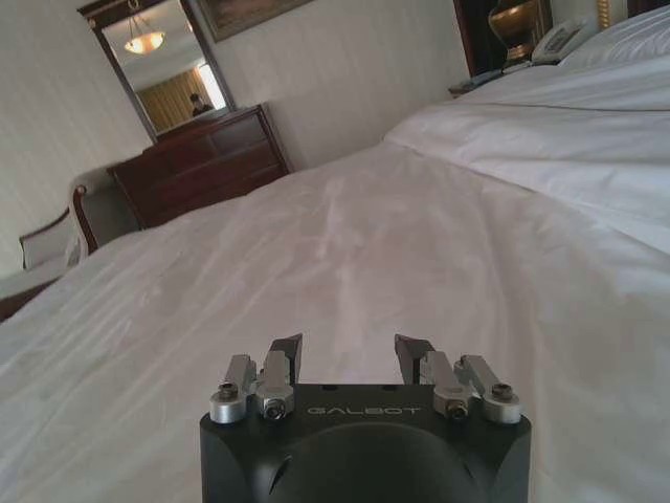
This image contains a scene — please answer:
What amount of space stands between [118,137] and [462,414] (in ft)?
11.980

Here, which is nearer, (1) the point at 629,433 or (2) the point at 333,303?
(1) the point at 629,433

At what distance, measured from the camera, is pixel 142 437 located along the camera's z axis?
0.416m

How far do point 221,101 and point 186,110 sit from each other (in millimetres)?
278

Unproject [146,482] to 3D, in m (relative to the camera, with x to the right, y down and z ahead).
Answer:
(-0.164, 0.202, 0.361)

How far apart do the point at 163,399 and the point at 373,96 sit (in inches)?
123.35

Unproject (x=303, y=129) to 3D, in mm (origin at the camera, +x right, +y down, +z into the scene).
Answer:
(-220, -1004, 3269)

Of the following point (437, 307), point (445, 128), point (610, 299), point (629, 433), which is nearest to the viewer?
point (629, 433)

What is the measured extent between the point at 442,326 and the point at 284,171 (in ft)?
8.756

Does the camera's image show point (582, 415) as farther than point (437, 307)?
No

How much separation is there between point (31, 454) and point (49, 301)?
2.359ft

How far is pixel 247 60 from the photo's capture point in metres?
3.061

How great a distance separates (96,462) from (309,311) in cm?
27.4

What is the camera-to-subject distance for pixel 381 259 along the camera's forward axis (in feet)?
1.879

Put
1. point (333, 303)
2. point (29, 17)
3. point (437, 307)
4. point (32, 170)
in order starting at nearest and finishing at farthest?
point (437, 307)
point (333, 303)
point (29, 17)
point (32, 170)

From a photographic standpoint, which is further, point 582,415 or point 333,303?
point 333,303

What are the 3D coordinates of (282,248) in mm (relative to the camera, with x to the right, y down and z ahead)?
(-90, -12, 765)

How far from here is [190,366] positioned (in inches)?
19.93

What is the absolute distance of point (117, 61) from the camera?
9.755ft

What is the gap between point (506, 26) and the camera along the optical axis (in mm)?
1907

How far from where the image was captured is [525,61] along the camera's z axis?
74.10 inches

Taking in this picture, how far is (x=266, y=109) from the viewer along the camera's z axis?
10.482 feet

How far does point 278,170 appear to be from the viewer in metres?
2.936
